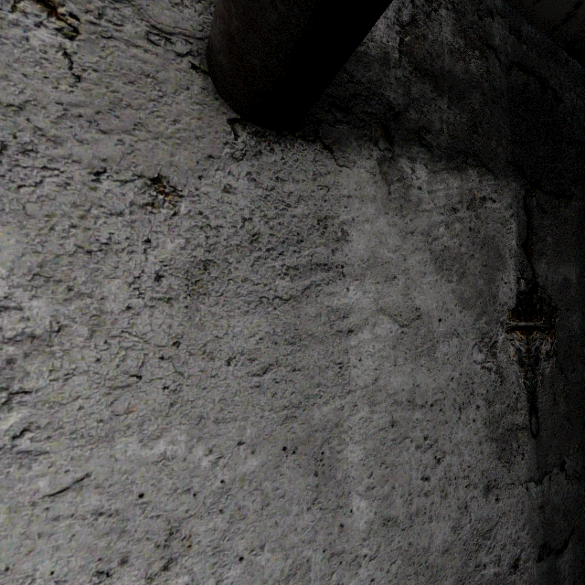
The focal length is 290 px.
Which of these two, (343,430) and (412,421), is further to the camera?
(412,421)

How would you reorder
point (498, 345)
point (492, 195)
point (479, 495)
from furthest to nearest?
point (492, 195) → point (498, 345) → point (479, 495)

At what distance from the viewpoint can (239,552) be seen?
4.17ft

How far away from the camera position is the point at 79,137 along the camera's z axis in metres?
1.16

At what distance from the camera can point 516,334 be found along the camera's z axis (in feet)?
7.70

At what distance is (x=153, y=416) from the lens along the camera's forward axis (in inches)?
46.3

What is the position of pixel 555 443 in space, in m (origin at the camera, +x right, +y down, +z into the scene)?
(2.19, 1.26, 2.44)

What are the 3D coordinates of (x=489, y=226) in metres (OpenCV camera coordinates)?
(1.56, -0.53, 2.32)

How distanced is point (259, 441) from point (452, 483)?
1.40 meters

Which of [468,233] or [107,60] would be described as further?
[468,233]

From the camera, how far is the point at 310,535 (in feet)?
4.66

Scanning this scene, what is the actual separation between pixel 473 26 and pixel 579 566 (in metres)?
4.62

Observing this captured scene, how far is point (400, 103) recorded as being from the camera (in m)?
2.00

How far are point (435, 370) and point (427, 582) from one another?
1211mm

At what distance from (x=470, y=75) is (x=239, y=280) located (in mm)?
2640

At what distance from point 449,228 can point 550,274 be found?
1393 millimetres

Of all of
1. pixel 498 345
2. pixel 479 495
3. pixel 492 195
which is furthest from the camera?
pixel 492 195

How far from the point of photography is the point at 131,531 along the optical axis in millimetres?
1107

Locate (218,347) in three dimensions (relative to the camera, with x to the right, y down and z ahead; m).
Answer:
(-0.33, 0.25, 1.31)

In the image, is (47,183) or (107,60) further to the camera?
(107,60)

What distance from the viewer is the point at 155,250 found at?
124 cm

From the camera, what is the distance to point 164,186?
1.28 m

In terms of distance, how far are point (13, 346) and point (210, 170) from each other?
3.36 feet
